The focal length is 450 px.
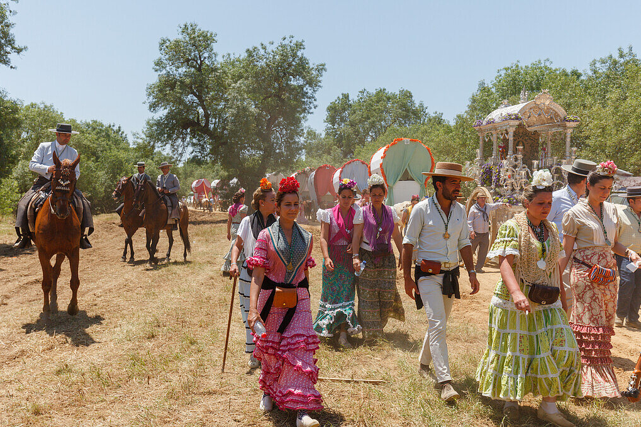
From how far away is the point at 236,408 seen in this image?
13.4 feet

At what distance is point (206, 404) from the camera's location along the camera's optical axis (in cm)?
417

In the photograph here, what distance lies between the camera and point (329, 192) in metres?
26.9

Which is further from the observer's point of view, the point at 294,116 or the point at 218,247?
the point at 294,116

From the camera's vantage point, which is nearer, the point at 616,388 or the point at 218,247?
the point at 616,388

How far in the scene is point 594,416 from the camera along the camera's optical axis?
3.83m

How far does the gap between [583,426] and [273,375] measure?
253 centimetres

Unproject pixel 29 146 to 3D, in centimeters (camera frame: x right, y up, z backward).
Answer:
(-2175, 499, -3388)

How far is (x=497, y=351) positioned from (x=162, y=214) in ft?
35.7

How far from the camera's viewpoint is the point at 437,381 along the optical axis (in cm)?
439

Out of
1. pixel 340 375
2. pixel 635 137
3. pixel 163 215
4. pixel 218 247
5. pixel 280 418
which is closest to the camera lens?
pixel 280 418

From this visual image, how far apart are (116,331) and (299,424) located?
4.05 meters

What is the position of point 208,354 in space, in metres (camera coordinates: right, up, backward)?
(-1.37, -1.72, -5.50)

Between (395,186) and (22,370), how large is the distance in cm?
1676

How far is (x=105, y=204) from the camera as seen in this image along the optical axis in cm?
3763

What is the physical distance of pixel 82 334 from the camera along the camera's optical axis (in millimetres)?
6358

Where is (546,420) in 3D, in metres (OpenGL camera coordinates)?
(1.83, -1.68, -3.68)

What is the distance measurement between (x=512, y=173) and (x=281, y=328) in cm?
1336

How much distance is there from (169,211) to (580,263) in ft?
35.6

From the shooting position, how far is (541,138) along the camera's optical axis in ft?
56.5

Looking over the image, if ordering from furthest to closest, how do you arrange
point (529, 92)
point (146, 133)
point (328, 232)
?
point (529, 92)
point (146, 133)
point (328, 232)

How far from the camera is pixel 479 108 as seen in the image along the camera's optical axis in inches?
1614

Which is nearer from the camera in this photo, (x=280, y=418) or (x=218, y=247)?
(x=280, y=418)
